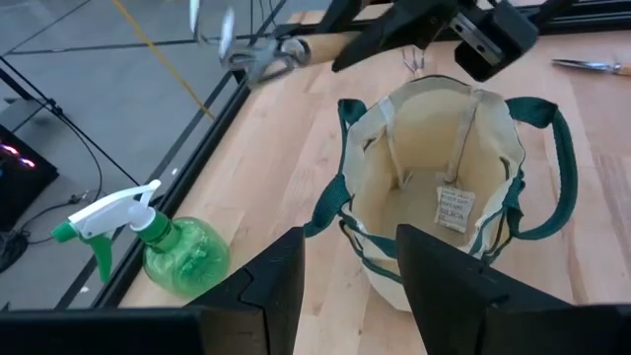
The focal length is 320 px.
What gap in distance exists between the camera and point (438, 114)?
33.4cm

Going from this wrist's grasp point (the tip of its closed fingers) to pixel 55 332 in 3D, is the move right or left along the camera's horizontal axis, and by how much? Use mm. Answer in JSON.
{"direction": "left", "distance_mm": 40}

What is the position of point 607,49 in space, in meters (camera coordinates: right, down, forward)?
(0.455, -0.205, 0.497)

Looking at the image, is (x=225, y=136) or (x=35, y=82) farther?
(x=35, y=82)

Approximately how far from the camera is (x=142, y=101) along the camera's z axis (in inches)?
97.17

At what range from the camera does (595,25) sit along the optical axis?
20.82 inches

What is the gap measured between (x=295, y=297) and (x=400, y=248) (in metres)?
0.04

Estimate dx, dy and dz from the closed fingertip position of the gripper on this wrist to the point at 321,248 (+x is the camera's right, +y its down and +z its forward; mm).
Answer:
(-6, 63, 275)

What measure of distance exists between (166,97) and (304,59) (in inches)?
102.79

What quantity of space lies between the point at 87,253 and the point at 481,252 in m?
1.90

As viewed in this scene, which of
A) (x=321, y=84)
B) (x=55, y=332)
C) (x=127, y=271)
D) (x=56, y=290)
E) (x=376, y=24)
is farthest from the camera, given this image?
(x=56, y=290)

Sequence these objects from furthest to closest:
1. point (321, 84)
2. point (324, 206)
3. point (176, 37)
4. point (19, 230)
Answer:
1. point (176, 37)
2. point (19, 230)
3. point (321, 84)
4. point (324, 206)

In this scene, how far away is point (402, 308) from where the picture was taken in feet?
1.01

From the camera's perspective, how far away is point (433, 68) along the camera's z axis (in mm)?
560

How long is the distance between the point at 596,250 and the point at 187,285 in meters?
0.43

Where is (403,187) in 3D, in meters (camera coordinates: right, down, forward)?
(0.109, 0.009, 0.405)

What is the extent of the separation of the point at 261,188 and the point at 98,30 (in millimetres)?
4571

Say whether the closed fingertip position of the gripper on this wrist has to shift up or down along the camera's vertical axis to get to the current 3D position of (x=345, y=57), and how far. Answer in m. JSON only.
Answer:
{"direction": "up", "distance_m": 0.099}

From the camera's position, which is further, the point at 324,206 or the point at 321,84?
the point at 321,84

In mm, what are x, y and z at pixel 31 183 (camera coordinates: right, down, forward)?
(-1775, 21, 1954)

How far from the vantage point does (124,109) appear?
2.44 metres

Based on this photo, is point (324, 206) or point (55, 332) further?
point (324, 206)

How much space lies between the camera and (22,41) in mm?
4053

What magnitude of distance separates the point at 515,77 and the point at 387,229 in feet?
1.13

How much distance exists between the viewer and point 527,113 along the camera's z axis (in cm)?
26.9

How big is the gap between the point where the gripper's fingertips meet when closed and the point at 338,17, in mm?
156

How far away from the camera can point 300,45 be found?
0.559 ft
